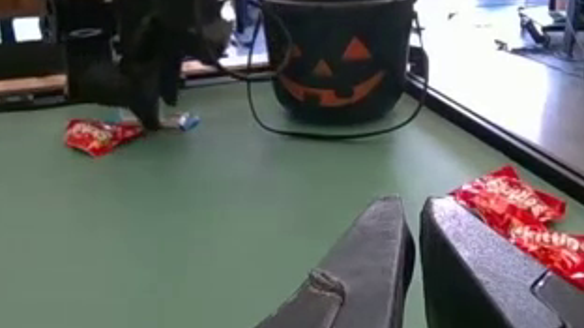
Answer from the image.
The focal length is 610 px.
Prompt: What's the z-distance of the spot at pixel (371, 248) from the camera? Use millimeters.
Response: 84 millimeters.

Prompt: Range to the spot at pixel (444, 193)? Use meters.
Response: 0.503 meters.

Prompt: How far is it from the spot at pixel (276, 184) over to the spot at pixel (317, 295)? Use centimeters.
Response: 45.3 centimeters.

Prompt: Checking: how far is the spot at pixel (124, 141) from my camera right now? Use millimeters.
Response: 611 millimeters.

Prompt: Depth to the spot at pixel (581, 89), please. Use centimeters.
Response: 324.4 centimeters.

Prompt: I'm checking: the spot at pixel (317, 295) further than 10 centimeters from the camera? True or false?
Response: False.

